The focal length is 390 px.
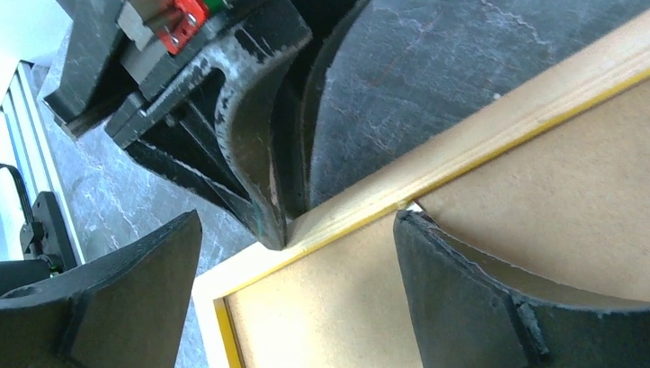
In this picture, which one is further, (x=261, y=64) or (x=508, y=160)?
(x=508, y=160)

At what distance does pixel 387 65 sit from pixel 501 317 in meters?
0.13

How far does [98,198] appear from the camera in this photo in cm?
31.6

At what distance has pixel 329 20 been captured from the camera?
0.330 feet

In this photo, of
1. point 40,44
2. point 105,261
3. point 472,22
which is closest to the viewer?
point 105,261

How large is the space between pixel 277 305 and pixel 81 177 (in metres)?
0.26

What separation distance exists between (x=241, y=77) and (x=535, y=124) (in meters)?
0.10

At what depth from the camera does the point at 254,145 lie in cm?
11.4

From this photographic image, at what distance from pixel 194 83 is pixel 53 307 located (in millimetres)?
49

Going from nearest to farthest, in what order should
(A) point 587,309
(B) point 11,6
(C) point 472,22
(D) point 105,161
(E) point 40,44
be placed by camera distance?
(A) point 587,309 → (C) point 472,22 → (D) point 105,161 → (B) point 11,6 → (E) point 40,44

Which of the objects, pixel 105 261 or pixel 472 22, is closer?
pixel 105 261

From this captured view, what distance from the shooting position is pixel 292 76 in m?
0.12

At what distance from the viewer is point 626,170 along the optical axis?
0.12 metres

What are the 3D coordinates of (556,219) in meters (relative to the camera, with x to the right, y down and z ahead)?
(0.074, 0.011, 0.129)

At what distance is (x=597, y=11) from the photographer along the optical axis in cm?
13.6

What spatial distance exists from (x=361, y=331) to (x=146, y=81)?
0.13 meters

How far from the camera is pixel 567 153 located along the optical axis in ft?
0.42

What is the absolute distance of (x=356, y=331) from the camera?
0.16 m

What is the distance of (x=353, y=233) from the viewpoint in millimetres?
169

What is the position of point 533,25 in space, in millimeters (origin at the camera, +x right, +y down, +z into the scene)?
(77, -59, 147)

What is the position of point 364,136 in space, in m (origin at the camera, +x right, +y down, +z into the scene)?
(0.018, -0.022, 0.182)

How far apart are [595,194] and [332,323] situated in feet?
0.36

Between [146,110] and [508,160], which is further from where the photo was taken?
[508,160]
